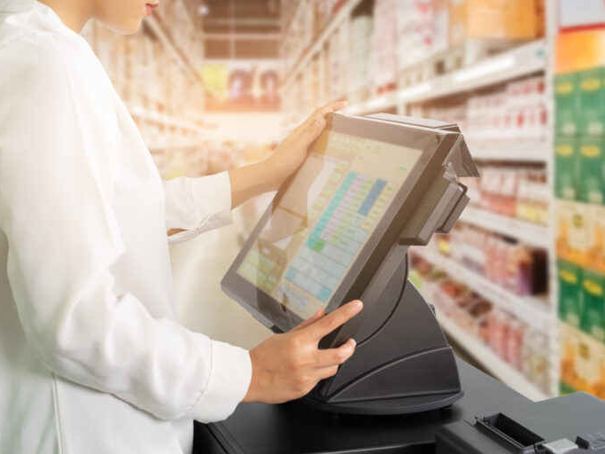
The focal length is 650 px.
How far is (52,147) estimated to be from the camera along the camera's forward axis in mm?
592

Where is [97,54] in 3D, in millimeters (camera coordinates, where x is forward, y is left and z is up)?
(3203, 1013, 853)

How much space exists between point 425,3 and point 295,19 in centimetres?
578

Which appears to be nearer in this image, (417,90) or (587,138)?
(587,138)

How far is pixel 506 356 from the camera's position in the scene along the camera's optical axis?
112 inches

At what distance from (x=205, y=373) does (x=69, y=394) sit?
15cm

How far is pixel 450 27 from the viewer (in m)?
3.03

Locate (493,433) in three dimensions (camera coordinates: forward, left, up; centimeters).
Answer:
(65, -19, -20)

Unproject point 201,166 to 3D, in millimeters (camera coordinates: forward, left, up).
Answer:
(11320, 1763, 1059)

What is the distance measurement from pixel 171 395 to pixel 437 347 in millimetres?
367

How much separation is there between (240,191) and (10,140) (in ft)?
1.75

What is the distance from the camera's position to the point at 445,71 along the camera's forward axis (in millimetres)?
3286

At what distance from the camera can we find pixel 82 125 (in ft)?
2.02

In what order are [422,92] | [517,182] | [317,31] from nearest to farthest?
[517,182], [422,92], [317,31]

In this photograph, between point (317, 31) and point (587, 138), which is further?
point (317, 31)

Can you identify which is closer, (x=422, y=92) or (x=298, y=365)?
(x=298, y=365)

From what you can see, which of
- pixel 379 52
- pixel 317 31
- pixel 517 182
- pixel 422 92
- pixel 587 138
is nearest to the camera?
pixel 587 138

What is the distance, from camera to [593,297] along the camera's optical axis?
2.14 m

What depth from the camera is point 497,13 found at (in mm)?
2744

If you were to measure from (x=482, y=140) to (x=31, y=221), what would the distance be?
265 centimetres

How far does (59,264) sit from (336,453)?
1.18 ft

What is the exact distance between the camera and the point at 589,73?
81.7 inches

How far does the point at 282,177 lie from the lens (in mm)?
1073
